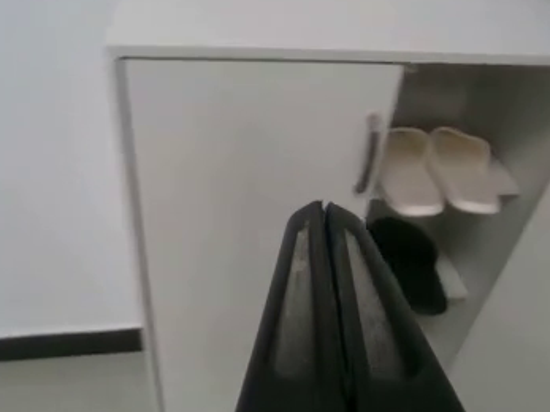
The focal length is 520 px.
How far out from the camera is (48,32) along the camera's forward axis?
0.60 meters

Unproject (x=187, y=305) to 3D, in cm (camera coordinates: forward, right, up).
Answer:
(53.4, -9.0, -10.3)

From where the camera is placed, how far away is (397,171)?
23.03 inches

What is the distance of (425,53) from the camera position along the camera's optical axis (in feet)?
1.34

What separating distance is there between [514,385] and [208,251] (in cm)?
46.1

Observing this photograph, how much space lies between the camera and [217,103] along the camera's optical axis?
40.0cm

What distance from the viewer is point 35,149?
678 mm

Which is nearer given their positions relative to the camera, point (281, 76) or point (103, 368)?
point (281, 76)

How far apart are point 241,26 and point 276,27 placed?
0.03 m

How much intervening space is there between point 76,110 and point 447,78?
0.49 m

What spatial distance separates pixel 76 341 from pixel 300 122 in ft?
2.20

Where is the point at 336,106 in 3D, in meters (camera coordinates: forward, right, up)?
(0.424, 0.050, 0.080)

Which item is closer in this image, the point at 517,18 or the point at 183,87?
the point at 183,87

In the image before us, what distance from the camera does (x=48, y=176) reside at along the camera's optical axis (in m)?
0.70

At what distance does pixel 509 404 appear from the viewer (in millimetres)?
684

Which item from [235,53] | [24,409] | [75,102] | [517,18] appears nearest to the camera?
[235,53]

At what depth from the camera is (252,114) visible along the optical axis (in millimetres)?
412

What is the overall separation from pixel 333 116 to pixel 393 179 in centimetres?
17.5

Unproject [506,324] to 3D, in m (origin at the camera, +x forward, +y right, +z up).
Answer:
(0.643, 0.294, -0.150)

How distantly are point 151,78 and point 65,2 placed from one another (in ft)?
0.92

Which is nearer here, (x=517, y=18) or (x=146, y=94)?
(x=146, y=94)

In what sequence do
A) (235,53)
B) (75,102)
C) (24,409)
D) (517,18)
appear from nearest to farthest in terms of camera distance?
1. (235,53)
2. (517,18)
3. (75,102)
4. (24,409)

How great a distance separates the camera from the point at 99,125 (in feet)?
2.19
